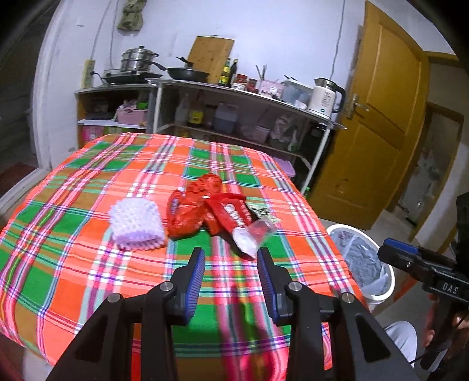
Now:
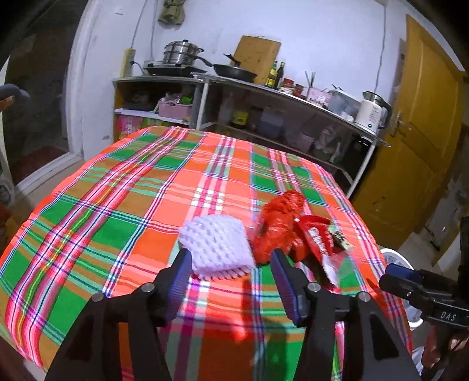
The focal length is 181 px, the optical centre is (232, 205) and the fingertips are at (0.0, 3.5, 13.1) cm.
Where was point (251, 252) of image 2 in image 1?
[163, 226]
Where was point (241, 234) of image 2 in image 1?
[151, 212]
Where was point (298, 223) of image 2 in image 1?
[206, 200]
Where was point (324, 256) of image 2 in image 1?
[240, 229]
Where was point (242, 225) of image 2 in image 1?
[154, 205]
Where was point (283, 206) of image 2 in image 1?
[193, 187]
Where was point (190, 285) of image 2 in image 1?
[117, 255]
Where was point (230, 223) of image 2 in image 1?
[141, 203]
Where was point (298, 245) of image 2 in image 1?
[210, 219]
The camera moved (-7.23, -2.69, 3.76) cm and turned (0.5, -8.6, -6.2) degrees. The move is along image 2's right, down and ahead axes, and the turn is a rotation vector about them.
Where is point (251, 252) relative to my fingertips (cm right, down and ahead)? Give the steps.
Match in image 1: (163, 226)
Lens distortion: too large to triangulate
Depth by eye ≈ 17.9 cm
Right of the camera ≈ 2.0 cm
Down from the camera ≈ 4.8 cm
From the fingertips = (right, down, depth) - fingertips = (2.0, 4.8, 17.9) - (0.0, 3.5, 13.1) = (2.0, 1.3, 4.8) cm
Between the fingers? no
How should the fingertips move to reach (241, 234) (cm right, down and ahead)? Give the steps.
Match in image 1: (151, 212)
Lens distortion: too large to triangulate
Depth by eye ≈ 17.1 cm
Right of the camera ≈ 0.9 cm
Down from the camera ≈ 2.9 cm
From the fingertips = (right, down, depth) - fingertips = (0.9, 2.9, 17.1) - (0.0, 3.5, 13.1) = (0.9, -0.6, 4.0) cm
Between the fingers? no
